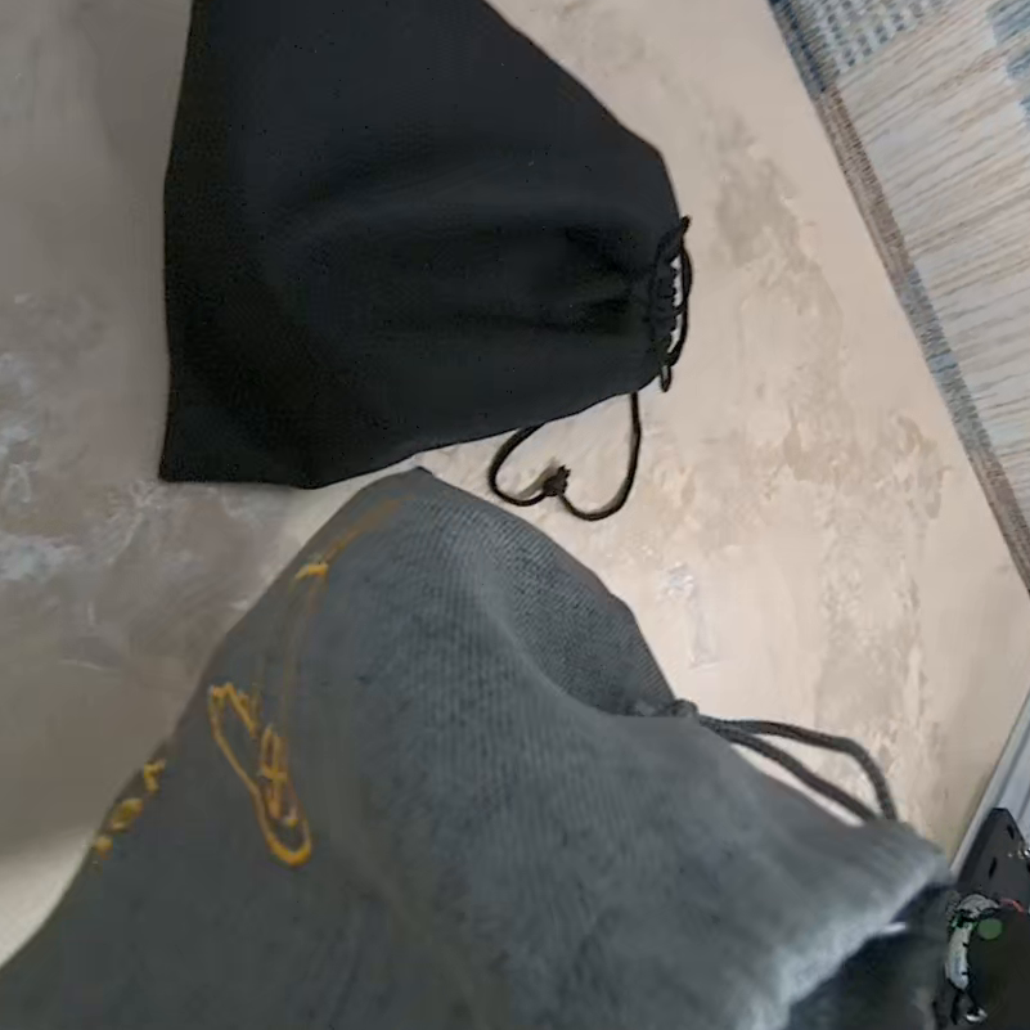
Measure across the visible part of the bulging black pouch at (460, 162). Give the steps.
Actual span ≈ 18.2 cm
Edges: (170, 158), (664, 165)
Span in the image = sqrt((664 - 170)^2 + (165 - 158)^2) = 494 px
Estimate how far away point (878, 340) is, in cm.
60.1
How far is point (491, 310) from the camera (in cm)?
33.0
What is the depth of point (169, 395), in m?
0.306
